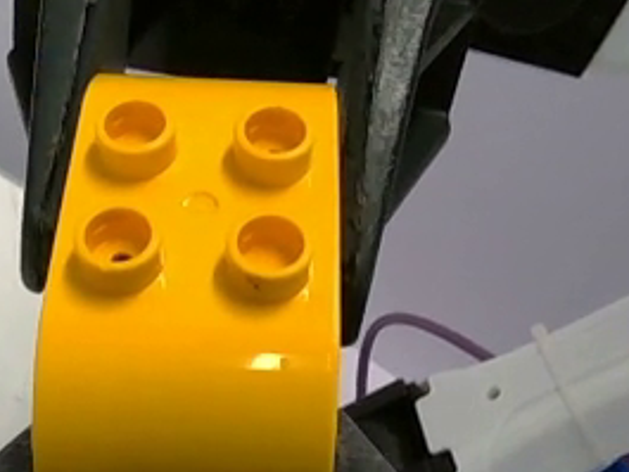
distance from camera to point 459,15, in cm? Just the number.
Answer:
17.1
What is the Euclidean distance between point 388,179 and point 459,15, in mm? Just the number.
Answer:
56
